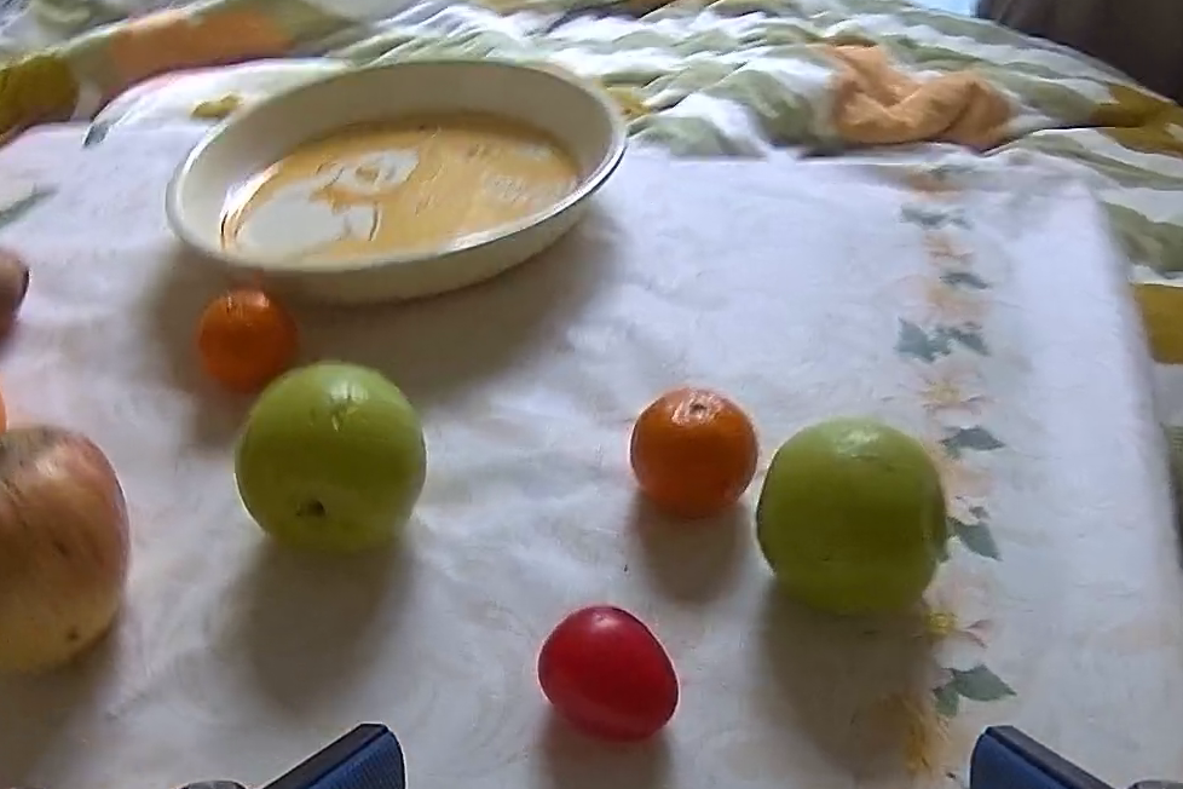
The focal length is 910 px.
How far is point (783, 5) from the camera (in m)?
1.011
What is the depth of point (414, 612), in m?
0.237
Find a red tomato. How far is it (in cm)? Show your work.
Location: (606, 673)
Edges: (557, 625), (661, 729)
Apparent size = √((661 - 557)² + (729 - 625)²) = 147 px
Physical size ≈ 3.5 cm
Depth = focal length · physical size / apparent size = 910 · 3.5 / 147 = 21.7 cm
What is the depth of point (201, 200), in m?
0.329
